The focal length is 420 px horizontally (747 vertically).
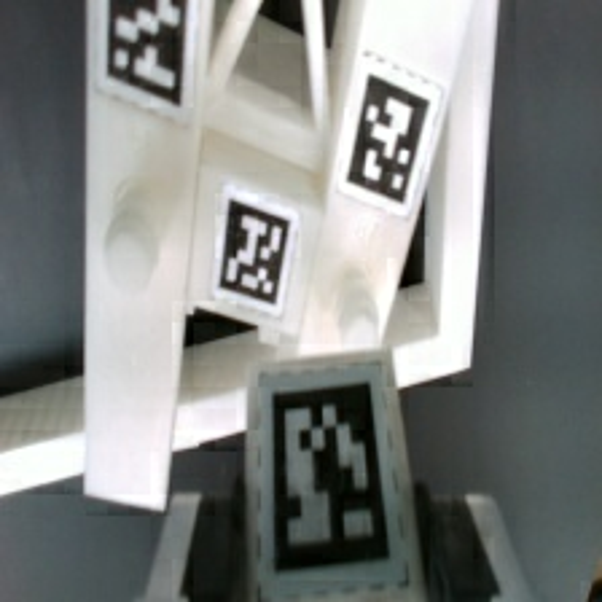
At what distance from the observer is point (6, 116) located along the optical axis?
21.6cm

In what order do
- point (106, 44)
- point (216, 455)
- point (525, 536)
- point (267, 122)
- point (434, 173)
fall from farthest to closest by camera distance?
1. point (525, 536)
2. point (216, 455)
3. point (434, 173)
4. point (267, 122)
5. point (106, 44)

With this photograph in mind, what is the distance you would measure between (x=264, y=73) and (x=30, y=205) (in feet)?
0.54

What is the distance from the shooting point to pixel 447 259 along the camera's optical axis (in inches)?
9.25

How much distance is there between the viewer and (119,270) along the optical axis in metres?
0.12

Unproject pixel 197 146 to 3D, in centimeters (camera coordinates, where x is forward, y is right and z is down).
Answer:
(12.7, -3.2, -2.5)

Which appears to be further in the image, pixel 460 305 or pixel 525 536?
pixel 525 536

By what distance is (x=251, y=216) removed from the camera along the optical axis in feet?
0.45

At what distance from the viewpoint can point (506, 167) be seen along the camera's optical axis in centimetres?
25.2

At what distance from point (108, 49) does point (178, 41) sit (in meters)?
0.02

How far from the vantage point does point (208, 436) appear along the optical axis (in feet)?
0.86

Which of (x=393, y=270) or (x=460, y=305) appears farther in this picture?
(x=460, y=305)

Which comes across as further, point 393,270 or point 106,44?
point 393,270

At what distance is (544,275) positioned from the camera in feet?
0.93

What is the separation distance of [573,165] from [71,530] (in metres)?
0.37

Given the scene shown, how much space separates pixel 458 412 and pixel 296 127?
0.23 meters

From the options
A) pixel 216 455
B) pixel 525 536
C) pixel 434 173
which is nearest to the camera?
pixel 434 173

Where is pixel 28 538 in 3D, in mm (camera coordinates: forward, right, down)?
(319, -208, 103)

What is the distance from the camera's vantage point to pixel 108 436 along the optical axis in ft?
0.52

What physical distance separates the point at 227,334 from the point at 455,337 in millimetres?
142

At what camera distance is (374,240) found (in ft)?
0.48

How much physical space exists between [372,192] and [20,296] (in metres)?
0.22

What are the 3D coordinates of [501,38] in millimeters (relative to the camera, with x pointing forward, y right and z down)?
(225, 103, -76)
